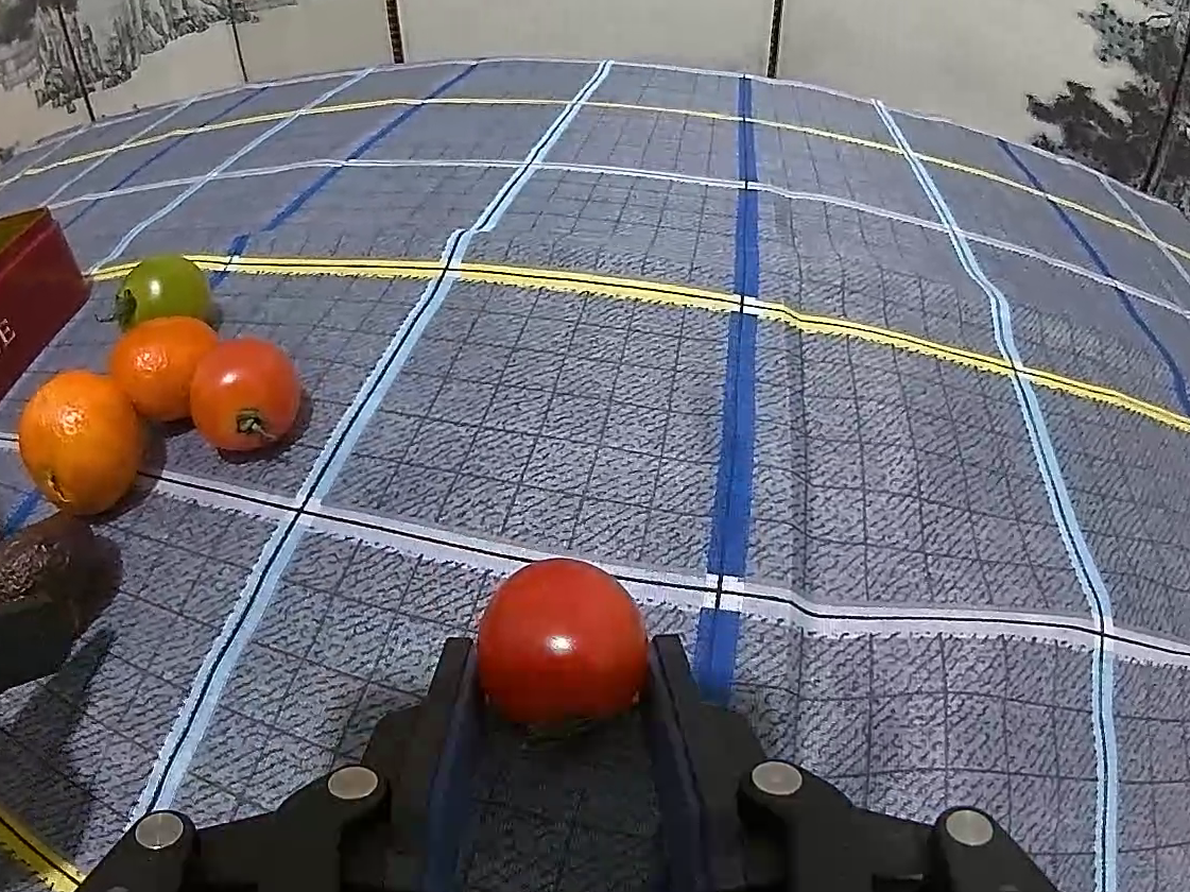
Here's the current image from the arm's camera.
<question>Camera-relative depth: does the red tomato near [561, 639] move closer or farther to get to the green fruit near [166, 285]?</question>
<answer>Farther</answer>
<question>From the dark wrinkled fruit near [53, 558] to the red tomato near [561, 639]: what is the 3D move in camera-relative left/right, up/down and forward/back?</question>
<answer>4.7 inches right, 0.3 inches down, 0.7 inches back</answer>
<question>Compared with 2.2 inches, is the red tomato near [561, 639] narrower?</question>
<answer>Yes</answer>
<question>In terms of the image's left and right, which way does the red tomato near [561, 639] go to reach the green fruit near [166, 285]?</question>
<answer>Left</answer>
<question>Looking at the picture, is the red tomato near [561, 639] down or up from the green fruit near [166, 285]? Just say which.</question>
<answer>Down</answer>
